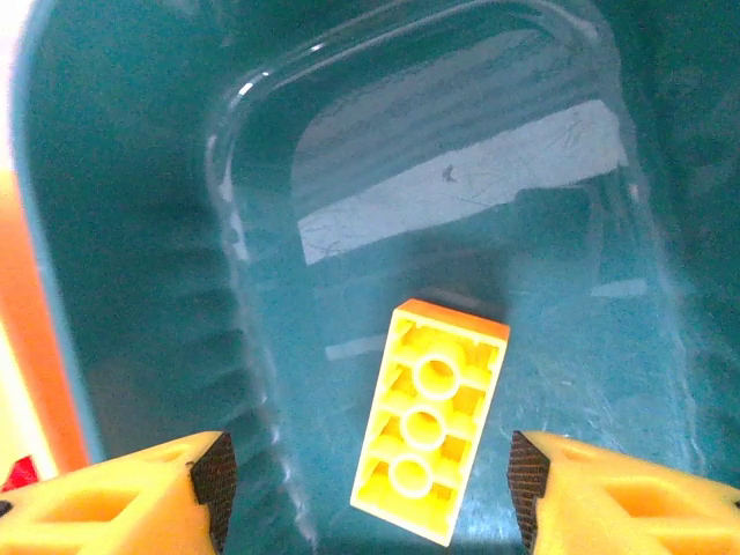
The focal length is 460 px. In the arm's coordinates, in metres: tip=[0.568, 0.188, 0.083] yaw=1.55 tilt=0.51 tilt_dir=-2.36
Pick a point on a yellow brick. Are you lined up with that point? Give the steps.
Yellow brick: at (430, 422)
Spot straight below the gripper: (424, 392)
Gap right in the image ≈ 0.001 m
Gap up in the image ≈ -0.011 m
Image right, in the arm's axes = (cos(yaw), sin(yaw)) = (cos(1.55), sin(1.55)) = (0.021, 1.000)
Image up, in the arm's axes = (-sin(yaw), cos(yaw)) = (-1.000, 0.021)
Move = gap right * image right + gap up * image up = 0.001 * (0.021, 1.000) + (-0.011) * (-1.000, 0.021) = (0.011, 0.001) m
Target = tip + move = (0.568, 0.188) + (0.011, 0.001) = (0.579, 0.189) m
Distance to move = sqrt(0.011^2 + 0.001^2) = 0.011 m
Lined up (within 0.02 m)? 0.011 < 0.02, so yes
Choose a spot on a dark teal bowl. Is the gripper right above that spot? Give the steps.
Dark teal bowl: at (128, 231)
Spot straight below the gripper: (424, 392)
Gap right in the image ≈ -0.087 m
Gap up in the image ≈ 0.046 m
Image right, in the arm's axes = (cos(yaw), sin(yaw)) = (cos(1.55), sin(1.55)) = (0.021, 1.000)
Image up, in the arm's axes = (-sin(yaw), cos(yaw)) = (-1.000, 0.021)
Move = gap right * image right + gap up * image up = -0.087 * (0.021, 1.000) + 0.046 * (-1.000, 0.021) = (-0.048, -0.086) m
Target = tip + move = (0.568, 0.188) + (-0.048, -0.086) = (0.520, 0.102) m
Distance to move = sqrt((-0.048)^2 + (-0.086)^2) = 0.098 m
Lined up (within 0.02 m)? 0.098 >= 0.02, so no
